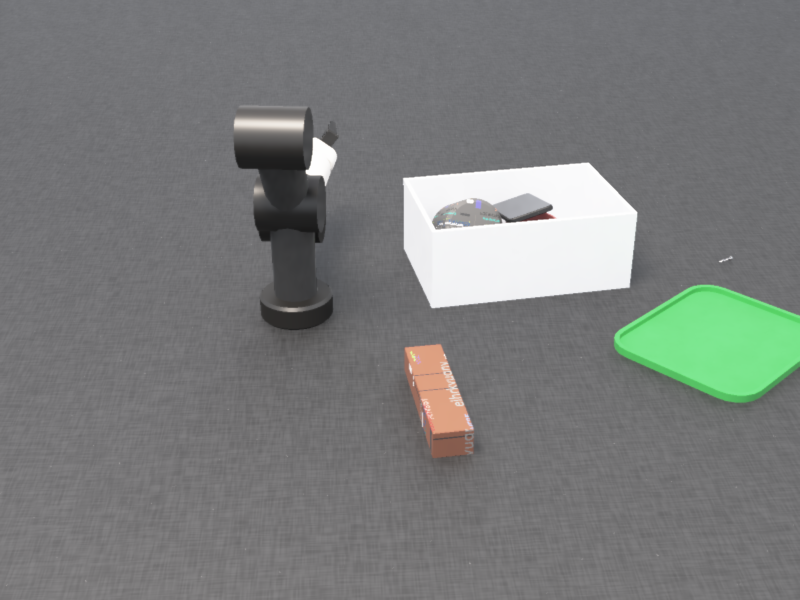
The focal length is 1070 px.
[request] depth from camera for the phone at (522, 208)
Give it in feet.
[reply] 5.2
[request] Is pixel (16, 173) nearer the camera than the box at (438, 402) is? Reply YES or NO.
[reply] NO.
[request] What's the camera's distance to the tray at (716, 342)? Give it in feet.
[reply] 4.7
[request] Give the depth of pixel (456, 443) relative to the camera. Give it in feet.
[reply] 4.0
